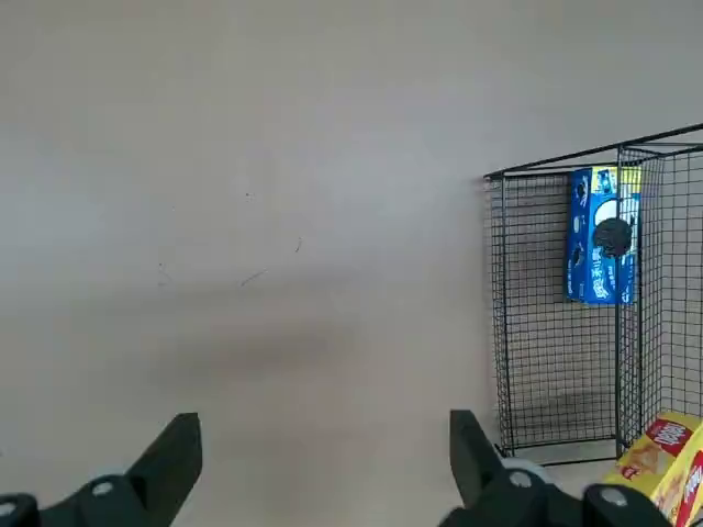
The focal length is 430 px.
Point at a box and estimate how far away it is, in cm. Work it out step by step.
Pixel: (601, 236)
Opposite edges: (598, 303), (606, 167)
Apparent size = √((606 − 598)² + (303 − 167)²) = 136 px
Physical size ≈ 17.0 cm
Distance = focal length × physical size / apparent size = 430 × 17.0 / 136 = 53.8 cm
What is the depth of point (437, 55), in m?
0.561
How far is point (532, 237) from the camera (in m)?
0.588
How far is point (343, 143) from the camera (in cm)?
57.1
